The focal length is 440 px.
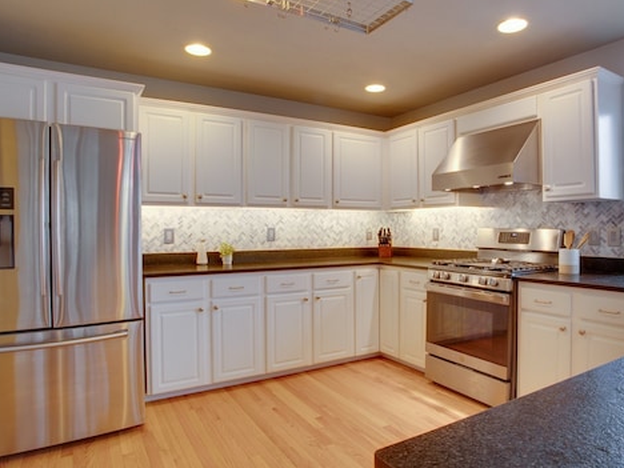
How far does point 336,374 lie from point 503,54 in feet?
9.36

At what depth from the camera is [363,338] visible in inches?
158

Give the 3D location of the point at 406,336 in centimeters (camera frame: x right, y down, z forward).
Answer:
(84, 91, 378)

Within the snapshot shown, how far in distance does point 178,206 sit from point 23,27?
1.48 metres

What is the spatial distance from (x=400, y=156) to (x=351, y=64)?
1251mm

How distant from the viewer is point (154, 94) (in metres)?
3.86

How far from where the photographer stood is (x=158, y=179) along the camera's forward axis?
3572 millimetres

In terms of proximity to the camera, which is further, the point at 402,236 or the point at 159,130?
the point at 402,236

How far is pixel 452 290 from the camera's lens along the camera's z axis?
3.20 m

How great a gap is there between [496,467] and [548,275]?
2617mm

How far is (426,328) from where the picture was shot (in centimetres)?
350

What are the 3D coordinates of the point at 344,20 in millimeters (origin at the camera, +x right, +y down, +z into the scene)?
(157, -990, 2037)

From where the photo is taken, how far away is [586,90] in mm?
2749

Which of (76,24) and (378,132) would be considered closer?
(76,24)

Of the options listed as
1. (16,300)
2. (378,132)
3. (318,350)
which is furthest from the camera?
(378,132)

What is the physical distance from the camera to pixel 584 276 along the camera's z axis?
2.75 metres

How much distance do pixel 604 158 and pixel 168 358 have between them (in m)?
3.32

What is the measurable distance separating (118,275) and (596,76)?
3279 millimetres

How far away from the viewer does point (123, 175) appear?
2805 millimetres

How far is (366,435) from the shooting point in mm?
2603

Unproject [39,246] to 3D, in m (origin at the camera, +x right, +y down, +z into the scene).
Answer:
(-1.51, 0.07, 2.58)

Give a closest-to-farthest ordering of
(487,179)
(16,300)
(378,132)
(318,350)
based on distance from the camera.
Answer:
1. (16,300)
2. (487,179)
3. (318,350)
4. (378,132)
